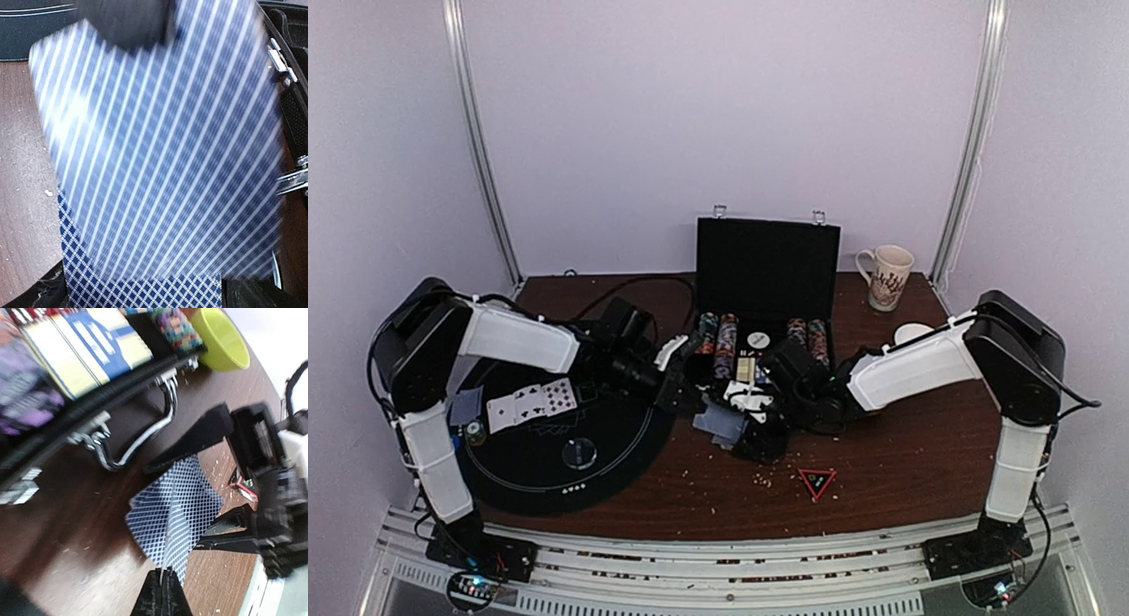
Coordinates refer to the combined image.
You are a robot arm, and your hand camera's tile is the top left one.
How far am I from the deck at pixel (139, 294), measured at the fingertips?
~2.0 cm

